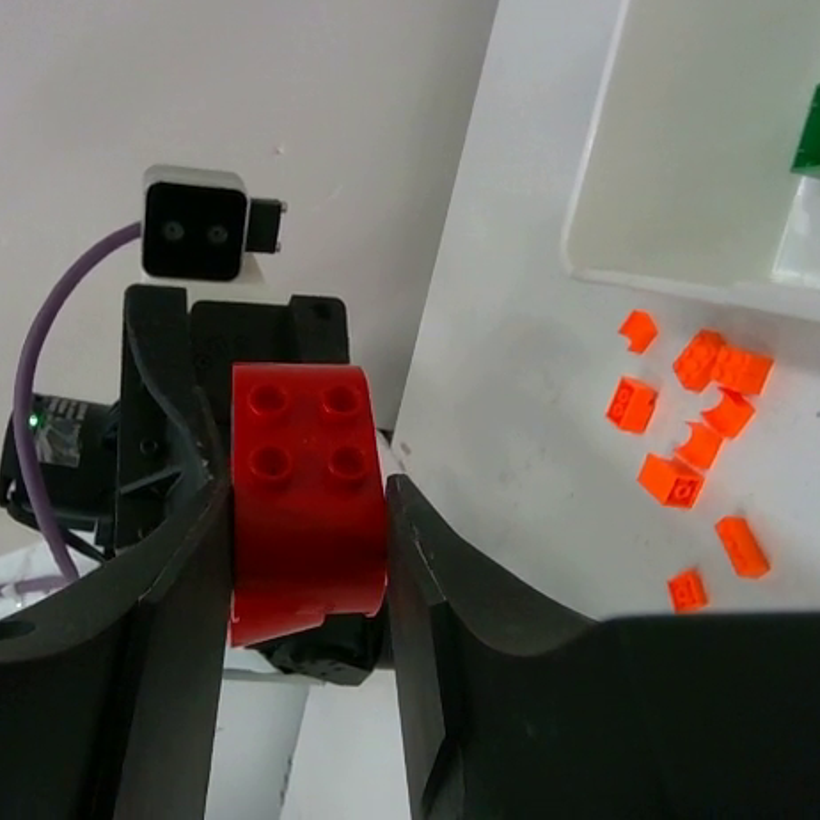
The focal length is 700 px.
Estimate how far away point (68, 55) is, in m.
0.63
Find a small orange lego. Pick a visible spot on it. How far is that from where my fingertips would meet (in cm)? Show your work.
Where the fingertips would meet: pixel (312, 489), depth ≈ 14.9 cm
Small orange lego: pixel (671, 481), depth ≈ 31.1 cm
Ahead = object depth - fingertip depth = 31.1 - 14.9 = 16.2 cm
Right of the fingertips ≈ 15.4 cm
Down from the fingertips ≈ 1.8 cm
Total distance = √(ahead² + right² + down²) = √(16.2² + 15.4² + 1.8²) = 22.4 cm
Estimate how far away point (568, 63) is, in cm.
47.9
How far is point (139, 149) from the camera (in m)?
0.67
